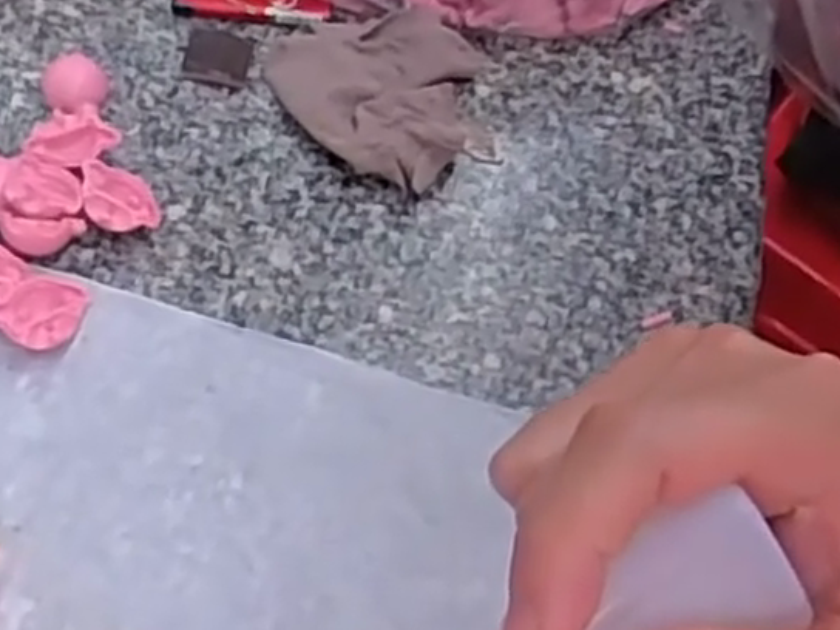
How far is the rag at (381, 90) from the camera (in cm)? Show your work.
Edges: (263, 61), (487, 61)
Actual size ≈ 10.2 cm
Size in the image = 487 − 263 = 224 px
Focal length ≈ 1130 px
Distance = focal length × actual size ÷ size in the image = 1130 × 10.2 ÷ 224 = 51.5 cm
